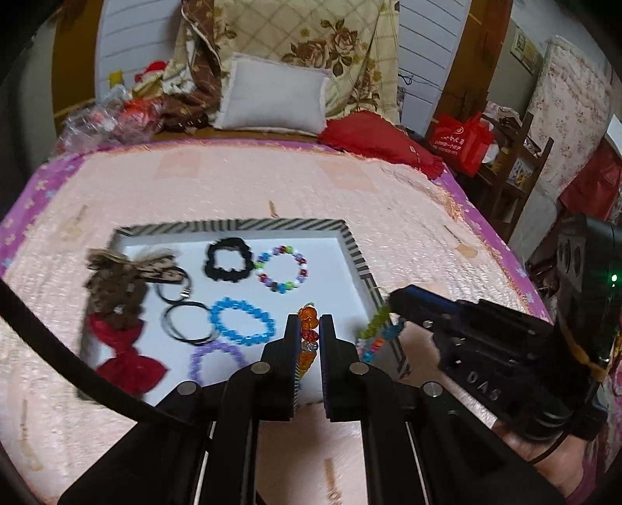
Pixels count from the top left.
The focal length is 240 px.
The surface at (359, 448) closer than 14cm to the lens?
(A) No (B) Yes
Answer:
(A) No
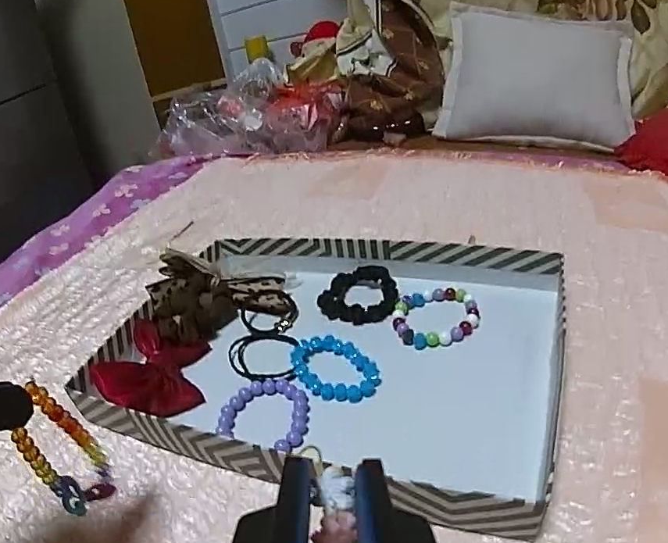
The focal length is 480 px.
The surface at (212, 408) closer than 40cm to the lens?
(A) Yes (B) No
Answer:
(A) Yes
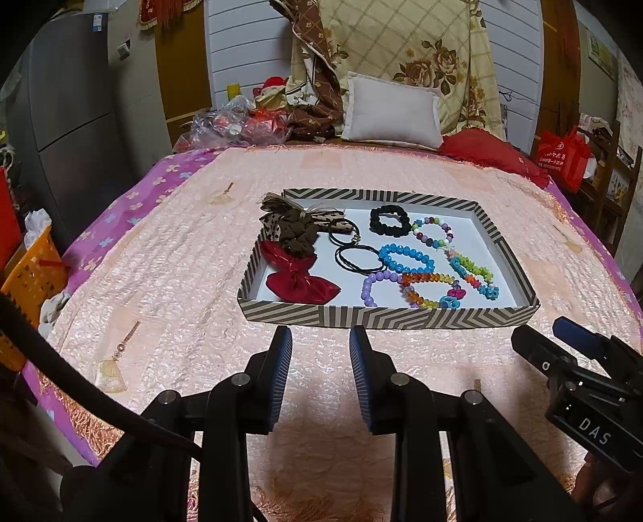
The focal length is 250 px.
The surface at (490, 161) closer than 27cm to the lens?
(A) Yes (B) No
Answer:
(B) No
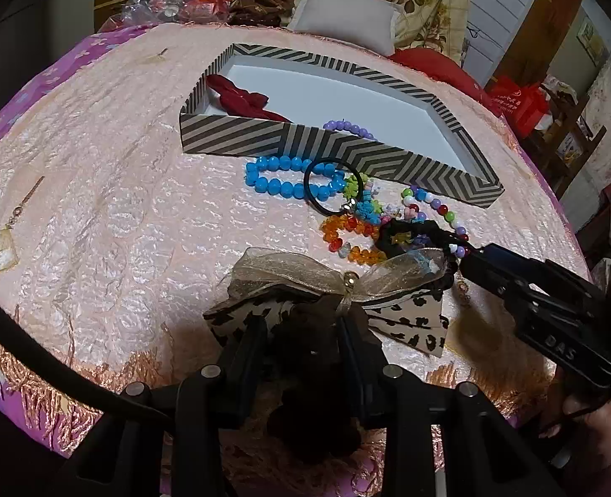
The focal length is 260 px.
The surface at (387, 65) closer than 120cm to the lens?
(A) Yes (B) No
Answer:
(A) Yes
